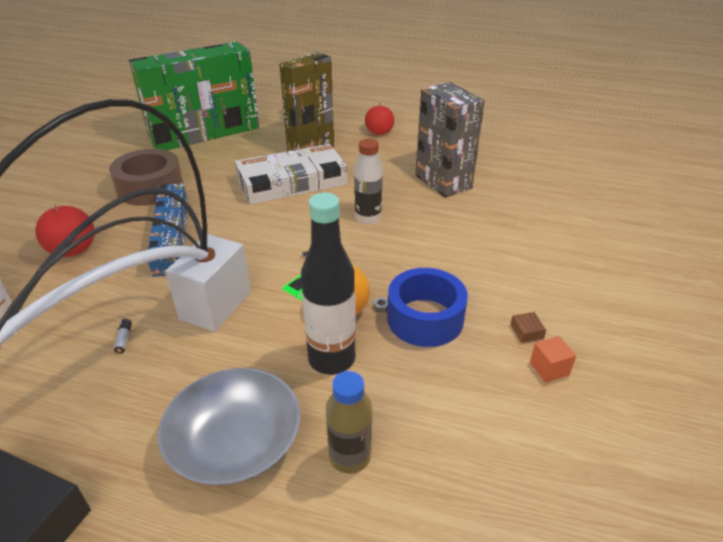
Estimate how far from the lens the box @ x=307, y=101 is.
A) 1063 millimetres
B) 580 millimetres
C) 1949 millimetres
A
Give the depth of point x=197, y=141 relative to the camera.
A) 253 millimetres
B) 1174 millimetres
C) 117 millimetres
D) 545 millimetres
B
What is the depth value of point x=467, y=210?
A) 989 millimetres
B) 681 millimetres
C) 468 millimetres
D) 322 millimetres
A
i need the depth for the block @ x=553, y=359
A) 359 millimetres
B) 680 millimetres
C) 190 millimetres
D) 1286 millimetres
B
